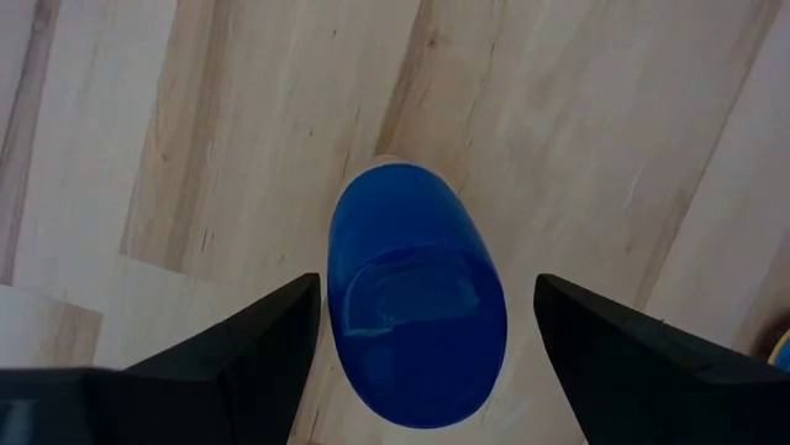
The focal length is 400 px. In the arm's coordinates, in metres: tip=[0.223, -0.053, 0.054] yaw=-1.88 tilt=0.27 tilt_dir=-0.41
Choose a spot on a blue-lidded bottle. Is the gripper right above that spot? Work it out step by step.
Blue-lidded bottle: pixel (415, 314)
Where the gripper would land: (434, 296)
Error right in the picture ~ -0.007 m
Error up in the picture ~ 0.003 m
Picture right, in the arm's axes = (cos(yaw), sin(yaw)) = (cos(-1.88), sin(-1.88)) = (-0.304, -0.953)
Picture up, in the arm's axes = (-sin(yaw), cos(yaw)) = (0.953, -0.304)
Move = error right * picture right + error up * picture up = -0.007 * (-0.304, -0.953) + 0.003 * (0.953, -0.304) = (0.005, 0.006) m
New position = tip + move = (0.223, -0.053) + (0.005, 0.006) = (0.228, -0.047) m
Distance to move = sqrt(0.005**2 + 0.006**2) = 0.008 m
Lined up (within 0.02 m)? 0.008 < 0.02, so yes
